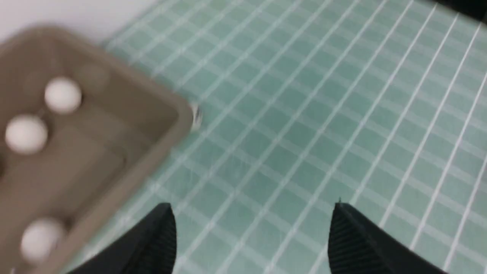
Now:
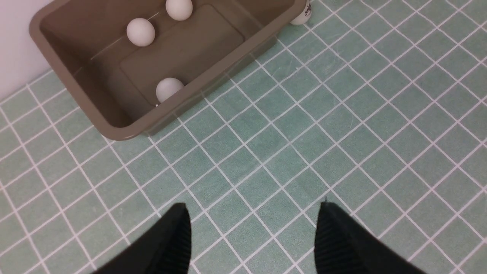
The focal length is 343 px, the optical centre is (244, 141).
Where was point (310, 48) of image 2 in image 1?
[210, 156]
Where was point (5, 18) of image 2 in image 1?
out of view
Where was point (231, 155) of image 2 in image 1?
out of view
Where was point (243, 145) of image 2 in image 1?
out of view
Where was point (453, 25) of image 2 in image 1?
[350, 104]
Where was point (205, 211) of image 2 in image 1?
out of view
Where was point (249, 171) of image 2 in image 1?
out of view
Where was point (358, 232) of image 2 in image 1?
on the gripper
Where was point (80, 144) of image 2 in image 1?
out of view
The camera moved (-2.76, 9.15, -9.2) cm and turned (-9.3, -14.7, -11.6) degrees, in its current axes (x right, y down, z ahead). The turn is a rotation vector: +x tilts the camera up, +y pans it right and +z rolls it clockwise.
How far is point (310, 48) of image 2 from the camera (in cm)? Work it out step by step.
In image 1: (210, 156)
Lens distortion: small
Without the rotation = (210, 156) rotated by (9.3, 14.7, 11.6) degrees = (302, 102)
Disparity in y = 102 - 48 = 54 px
Pixels from centre = 102 - 141 = -39 px
Depth = (focal length * move down - pixels from centre * move ahead) / disparity = (343 * 9.15 - (-39) * (-9.2)) / 54 = (3138.45 - 358.8) / 54 = 2779.65 / 54 = 51.5 cm
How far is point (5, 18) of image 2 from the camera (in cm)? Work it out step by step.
In image 1: out of view, so can't triangulate
Depth by eye ~ 42.4 cm
